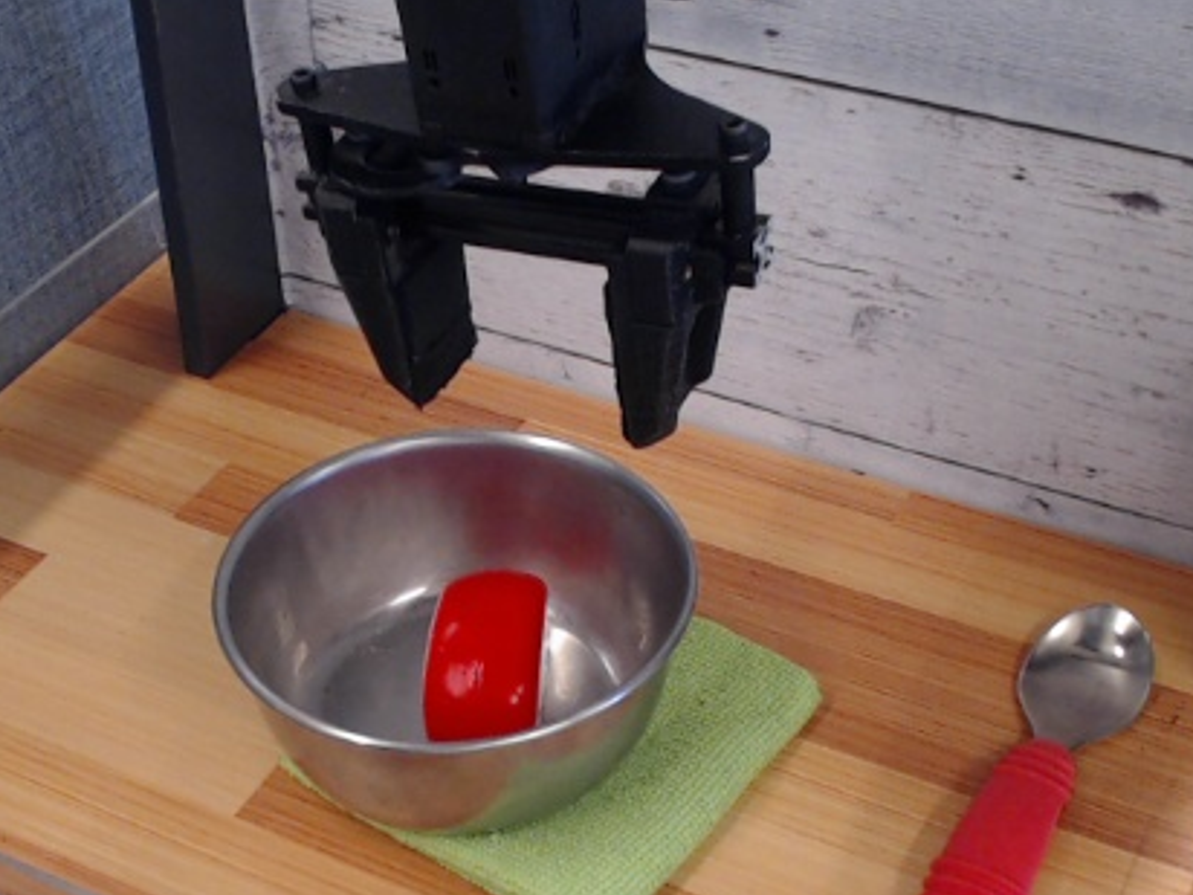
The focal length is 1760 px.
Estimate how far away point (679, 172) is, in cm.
33.2
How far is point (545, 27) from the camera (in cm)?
31.0
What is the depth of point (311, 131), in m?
0.36
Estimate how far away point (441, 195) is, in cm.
35.1
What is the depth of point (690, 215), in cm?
32.5
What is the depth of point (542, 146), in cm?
32.3
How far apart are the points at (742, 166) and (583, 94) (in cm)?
3.7
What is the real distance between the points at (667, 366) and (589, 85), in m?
0.05
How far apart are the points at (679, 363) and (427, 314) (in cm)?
6.4
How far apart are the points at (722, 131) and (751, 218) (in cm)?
1.9
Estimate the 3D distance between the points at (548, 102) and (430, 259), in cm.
6.3
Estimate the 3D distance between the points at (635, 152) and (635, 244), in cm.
1.7
